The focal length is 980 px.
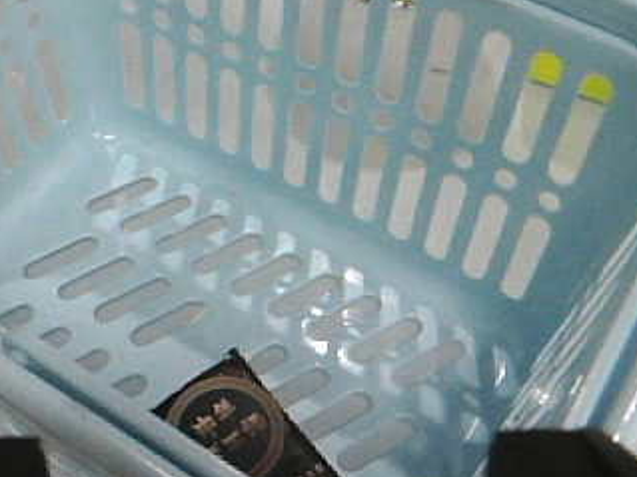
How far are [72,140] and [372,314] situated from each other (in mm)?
177

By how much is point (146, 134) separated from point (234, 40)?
0.099 m

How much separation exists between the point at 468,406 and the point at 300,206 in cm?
12.4

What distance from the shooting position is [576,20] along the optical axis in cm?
33.9

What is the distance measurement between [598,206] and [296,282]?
0.498 feet

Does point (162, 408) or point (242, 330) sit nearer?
point (162, 408)

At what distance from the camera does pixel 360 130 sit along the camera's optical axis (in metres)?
0.421

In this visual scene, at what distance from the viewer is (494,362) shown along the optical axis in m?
0.448

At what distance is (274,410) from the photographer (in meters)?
0.396

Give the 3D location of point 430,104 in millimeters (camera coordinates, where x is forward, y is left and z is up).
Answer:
(398, -44, 54)

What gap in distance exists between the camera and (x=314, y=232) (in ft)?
1.572

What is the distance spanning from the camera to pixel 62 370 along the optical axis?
0.768 ft

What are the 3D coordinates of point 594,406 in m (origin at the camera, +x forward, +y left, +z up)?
(0.239, -0.065, -0.040)

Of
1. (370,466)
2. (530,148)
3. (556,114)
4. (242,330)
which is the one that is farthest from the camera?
(242,330)

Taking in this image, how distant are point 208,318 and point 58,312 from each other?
0.229ft

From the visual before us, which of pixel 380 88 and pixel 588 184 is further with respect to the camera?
pixel 380 88

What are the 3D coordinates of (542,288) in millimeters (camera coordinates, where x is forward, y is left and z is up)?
(420, -93, -21)

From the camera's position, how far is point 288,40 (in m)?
0.407

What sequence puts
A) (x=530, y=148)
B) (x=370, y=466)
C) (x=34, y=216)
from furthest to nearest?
1. (x=34, y=216)
2. (x=370, y=466)
3. (x=530, y=148)

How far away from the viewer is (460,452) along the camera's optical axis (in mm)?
420

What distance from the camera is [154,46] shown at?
458mm

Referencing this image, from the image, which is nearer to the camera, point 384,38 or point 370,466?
point 384,38

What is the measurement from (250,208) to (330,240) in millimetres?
44
